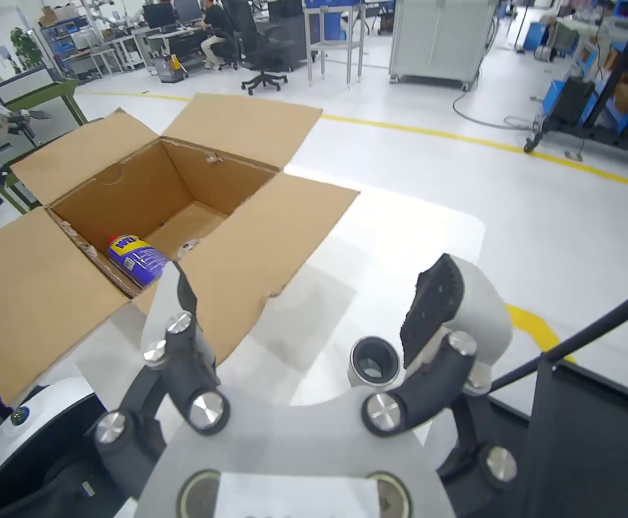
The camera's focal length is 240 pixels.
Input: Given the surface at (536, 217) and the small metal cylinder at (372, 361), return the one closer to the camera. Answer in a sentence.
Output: Between the surface at (536, 217) and the small metal cylinder at (372, 361), the one more in the foreground is the small metal cylinder at (372, 361).
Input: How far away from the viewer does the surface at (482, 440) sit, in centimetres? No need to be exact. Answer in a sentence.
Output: The estimated depth of the surface at (482, 440) from the camera is 6 centimetres.
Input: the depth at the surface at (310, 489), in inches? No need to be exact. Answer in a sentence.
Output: From where the picture was taken, the surface at (310, 489) is about 2 inches away.
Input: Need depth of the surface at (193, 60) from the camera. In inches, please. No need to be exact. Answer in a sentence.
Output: The estimated depth of the surface at (193, 60) from the camera is 158 inches.
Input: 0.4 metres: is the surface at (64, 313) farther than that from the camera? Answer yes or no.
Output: no
